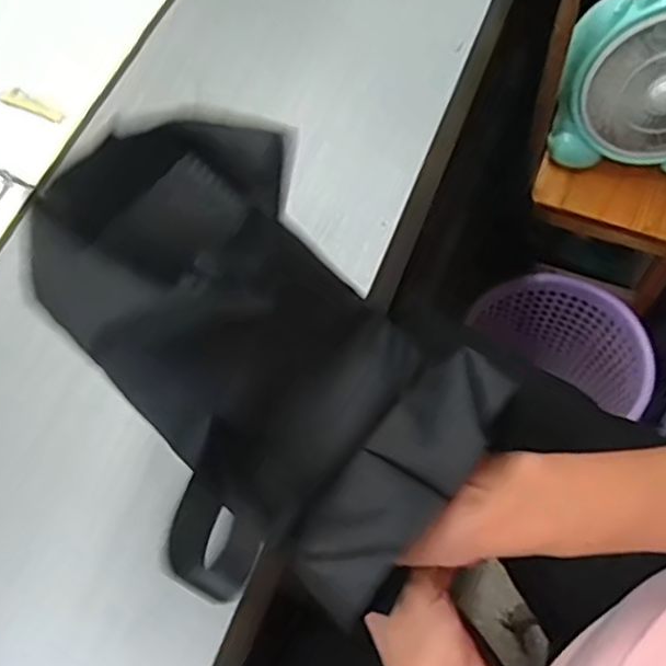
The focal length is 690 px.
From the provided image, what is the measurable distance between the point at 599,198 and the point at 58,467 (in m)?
0.745

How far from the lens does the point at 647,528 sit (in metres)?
0.358

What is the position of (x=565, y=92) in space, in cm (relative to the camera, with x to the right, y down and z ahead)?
(27.7, -28.3, 85.5)

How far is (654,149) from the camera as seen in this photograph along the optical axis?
2.914 feet

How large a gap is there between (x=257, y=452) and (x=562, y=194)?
28.02 inches

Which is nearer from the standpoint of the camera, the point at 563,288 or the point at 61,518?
the point at 61,518

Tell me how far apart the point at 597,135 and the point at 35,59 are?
2.123 feet

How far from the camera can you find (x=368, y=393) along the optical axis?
14.68 inches

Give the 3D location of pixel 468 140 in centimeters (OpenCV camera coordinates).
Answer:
(18.5, -26.0, 97.7)

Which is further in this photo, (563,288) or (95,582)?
(563,288)

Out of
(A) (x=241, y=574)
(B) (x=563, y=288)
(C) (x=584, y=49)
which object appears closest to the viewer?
(A) (x=241, y=574)

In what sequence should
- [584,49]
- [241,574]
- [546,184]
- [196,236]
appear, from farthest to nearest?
1. [546,184]
2. [584,49]
3. [196,236]
4. [241,574]

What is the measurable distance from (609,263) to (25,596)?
111.6cm

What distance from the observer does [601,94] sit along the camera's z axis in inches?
33.31

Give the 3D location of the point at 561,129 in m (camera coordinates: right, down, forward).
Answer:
(0.285, -0.251, 0.894)

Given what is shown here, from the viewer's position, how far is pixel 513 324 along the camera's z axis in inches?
41.06

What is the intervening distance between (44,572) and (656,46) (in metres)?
0.803

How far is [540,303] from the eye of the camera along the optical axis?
104.0 centimetres

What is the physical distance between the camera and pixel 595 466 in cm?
36.9

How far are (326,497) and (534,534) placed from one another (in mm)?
110

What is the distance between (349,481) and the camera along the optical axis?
35.5cm

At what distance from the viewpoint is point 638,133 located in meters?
0.874

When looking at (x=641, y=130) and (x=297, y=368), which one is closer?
(x=297, y=368)
